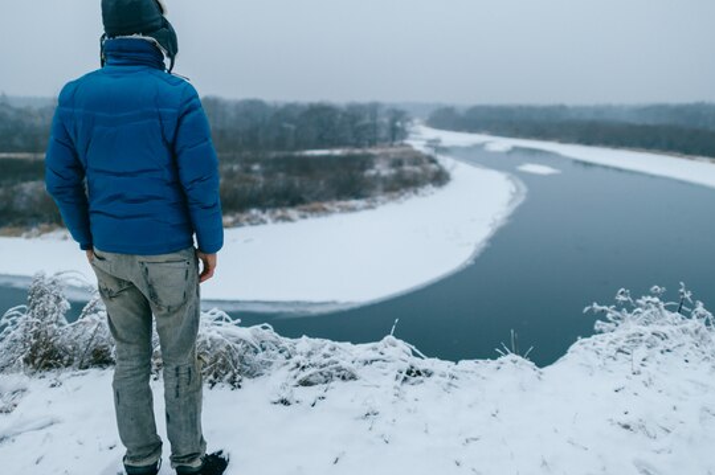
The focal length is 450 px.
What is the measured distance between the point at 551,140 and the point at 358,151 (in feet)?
95.0

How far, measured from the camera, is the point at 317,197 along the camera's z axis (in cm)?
2027

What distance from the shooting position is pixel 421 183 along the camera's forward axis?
2366 centimetres

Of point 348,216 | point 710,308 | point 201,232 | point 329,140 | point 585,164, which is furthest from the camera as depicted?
point 329,140

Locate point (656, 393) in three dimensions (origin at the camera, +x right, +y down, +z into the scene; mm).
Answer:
(1554, 812, 2438)

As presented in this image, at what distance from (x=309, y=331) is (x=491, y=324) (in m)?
3.19

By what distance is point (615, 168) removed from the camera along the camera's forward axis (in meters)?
30.5

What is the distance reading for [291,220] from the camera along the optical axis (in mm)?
17152

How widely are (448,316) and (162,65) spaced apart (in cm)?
771

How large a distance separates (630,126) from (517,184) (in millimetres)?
36192

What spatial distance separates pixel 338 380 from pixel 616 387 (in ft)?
4.93

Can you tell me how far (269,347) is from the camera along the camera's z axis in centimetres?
260

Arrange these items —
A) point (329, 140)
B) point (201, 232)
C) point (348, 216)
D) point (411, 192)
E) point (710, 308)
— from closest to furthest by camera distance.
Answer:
point (201, 232)
point (710, 308)
point (348, 216)
point (411, 192)
point (329, 140)

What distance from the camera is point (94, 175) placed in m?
1.22

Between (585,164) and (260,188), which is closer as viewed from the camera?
(260,188)

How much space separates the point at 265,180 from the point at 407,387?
1928 cm

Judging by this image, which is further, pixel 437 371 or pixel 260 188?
pixel 260 188

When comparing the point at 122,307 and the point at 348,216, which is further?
the point at 348,216

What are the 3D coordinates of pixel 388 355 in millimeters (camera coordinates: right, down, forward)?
(171, 654, 2535)

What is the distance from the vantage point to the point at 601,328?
3684 millimetres

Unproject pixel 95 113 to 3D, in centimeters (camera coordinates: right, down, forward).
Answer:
(-70, -33, 116)

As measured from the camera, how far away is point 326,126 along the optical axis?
149 feet

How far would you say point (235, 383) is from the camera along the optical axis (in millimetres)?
2233
